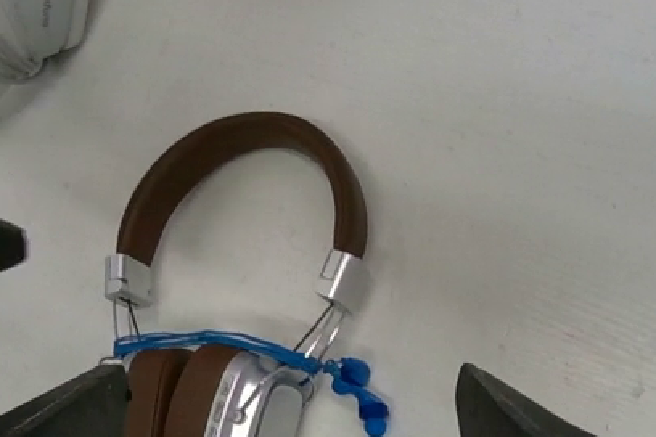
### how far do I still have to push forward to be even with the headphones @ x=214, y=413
roughly 0.070 meters

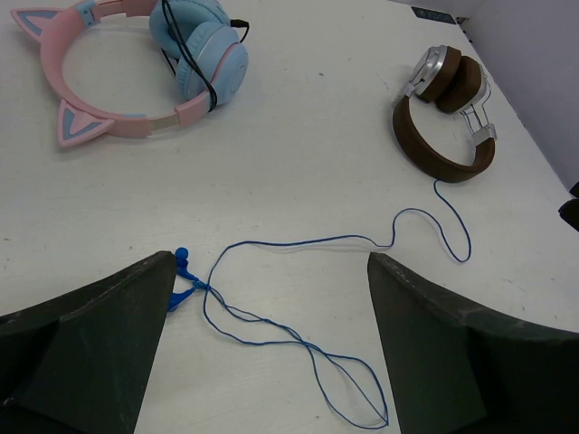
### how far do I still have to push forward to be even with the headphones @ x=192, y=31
roughly 0.315 meters

